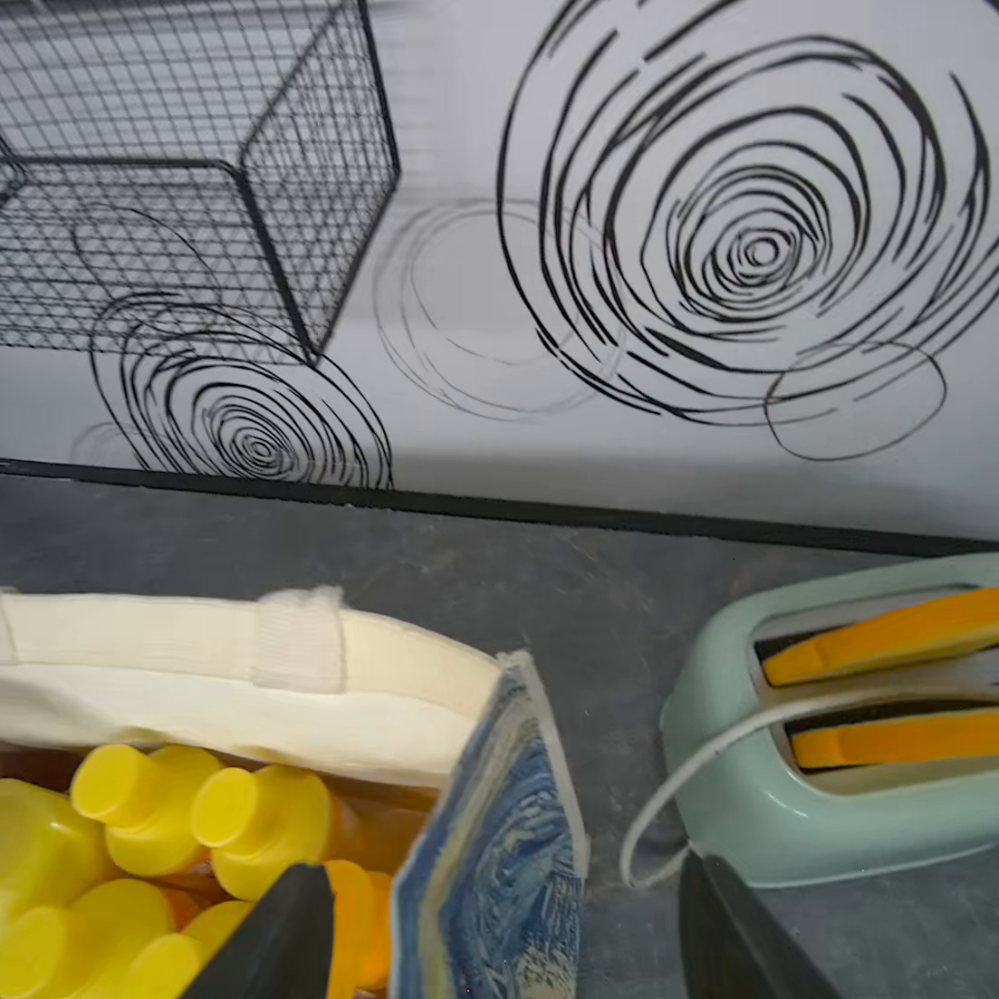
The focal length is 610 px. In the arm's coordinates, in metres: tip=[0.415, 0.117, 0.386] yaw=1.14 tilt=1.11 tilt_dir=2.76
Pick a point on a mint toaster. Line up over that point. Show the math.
Mint toaster: pixel (913, 818)
Spot straight below the gripper: (560, 997)
Gap right in the image ≈ 0.171 m
Gap up in the image ≈ 0.060 m
Image right, in the arm's axes = (cos(yaw), sin(yaw)) = (cos(1.14), sin(1.14)) = (0.418, 0.909)
Image up, in the arm's axes = (-sin(yaw), cos(yaw)) = (-0.909, 0.418)
Move = gap right × image right + gap up × image up = 0.171 × (0.418, 0.909) + 0.060 × (-0.909, 0.418) = (0.017, 0.181) m
Target = tip + move = (0.415, 0.117) + (0.017, 0.181) = (0.432, 0.298) m
Length of the move = √(0.017² + 0.181²) = 0.182 m
Already lined up (within 0.02 m)? 0.182 ≥ 0.02, so no
